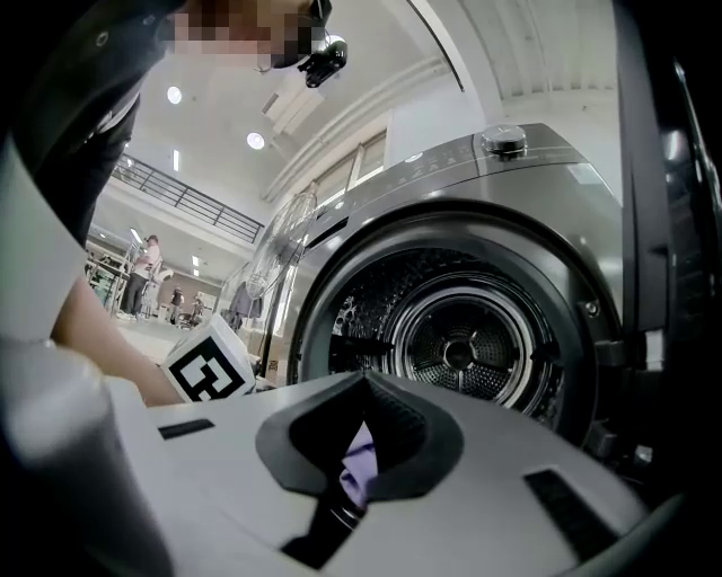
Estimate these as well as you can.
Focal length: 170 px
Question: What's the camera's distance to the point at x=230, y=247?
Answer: I'd say 382.6 centimeters.

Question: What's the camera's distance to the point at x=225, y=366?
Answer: I'd say 11.2 centimeters.

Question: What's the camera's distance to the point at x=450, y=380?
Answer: I'd say 51.0 centimeters.

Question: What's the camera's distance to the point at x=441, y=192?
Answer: I'd say 19.6 centimeters.

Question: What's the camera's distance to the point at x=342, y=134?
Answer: I'd say 299.5 centimeters.

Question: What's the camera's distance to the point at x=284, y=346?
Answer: I'd say 35.5 centimeters.

